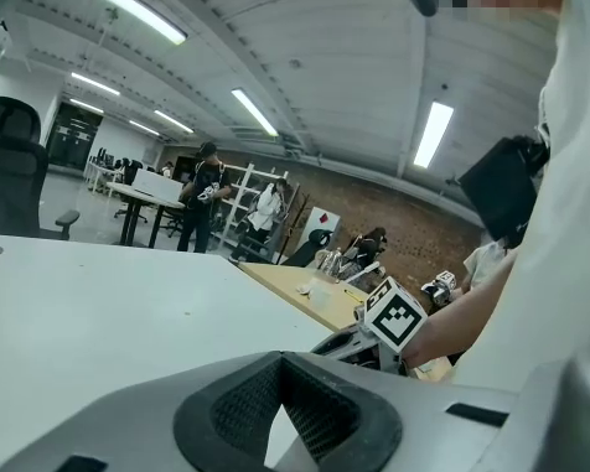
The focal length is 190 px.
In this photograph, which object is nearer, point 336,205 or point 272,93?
point 272,93

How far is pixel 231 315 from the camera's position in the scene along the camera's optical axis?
36.1 centimetres

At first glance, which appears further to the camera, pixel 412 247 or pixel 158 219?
pixel 412 247

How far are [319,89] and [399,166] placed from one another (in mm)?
1776

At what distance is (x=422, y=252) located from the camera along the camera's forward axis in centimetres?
326.6

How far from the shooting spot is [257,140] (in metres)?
4.23

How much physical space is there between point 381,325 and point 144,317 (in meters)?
0.36

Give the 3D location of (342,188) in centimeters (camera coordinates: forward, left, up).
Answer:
(393.2, -100.5, 100.1)

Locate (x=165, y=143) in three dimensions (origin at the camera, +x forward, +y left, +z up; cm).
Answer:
(494.4, 398.7, 308.6)

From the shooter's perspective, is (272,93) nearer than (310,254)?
No

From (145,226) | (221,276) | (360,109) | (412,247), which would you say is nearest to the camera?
(221,276)

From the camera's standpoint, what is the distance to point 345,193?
389.6 centimetres

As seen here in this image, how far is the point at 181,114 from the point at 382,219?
214.38 inches

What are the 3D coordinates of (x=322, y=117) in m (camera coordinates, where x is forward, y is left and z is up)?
(2.951, -0.487, 2.005)

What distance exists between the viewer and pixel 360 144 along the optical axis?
327.4cm

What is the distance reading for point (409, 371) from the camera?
227mm

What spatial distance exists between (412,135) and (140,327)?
315.3 cm

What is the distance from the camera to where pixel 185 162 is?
4109 mm

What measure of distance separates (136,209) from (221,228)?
2.42 m

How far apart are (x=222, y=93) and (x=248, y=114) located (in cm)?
69.4

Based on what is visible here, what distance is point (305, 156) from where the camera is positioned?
13.378ft

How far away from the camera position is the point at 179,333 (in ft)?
0.78

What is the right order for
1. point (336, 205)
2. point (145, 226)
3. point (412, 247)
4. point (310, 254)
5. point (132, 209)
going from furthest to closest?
point (336, 205) → point (412, 247) → point (145, 226) → point (132, 209) → point (310, 254)
